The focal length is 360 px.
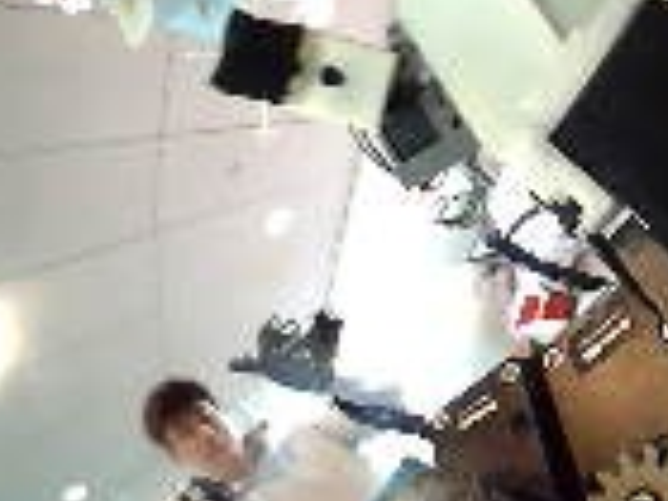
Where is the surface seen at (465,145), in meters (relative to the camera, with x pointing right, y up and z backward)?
(0.050, 0.039, -0.128)

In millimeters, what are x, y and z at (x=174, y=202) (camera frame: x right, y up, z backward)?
(-982, 240, -2182)

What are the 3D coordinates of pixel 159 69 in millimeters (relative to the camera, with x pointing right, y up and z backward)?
(-955, 859, -1663)

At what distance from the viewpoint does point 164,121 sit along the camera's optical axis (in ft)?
6.095

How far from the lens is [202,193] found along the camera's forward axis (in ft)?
7.592

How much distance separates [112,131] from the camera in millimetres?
1650

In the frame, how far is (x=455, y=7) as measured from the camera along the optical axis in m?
0.075

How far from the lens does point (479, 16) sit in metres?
0.072

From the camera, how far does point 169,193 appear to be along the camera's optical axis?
2.121m

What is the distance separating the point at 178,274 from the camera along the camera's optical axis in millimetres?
2487

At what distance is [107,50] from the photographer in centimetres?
140.2

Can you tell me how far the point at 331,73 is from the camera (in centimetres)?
10.4

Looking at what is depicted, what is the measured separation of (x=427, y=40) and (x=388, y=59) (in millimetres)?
16
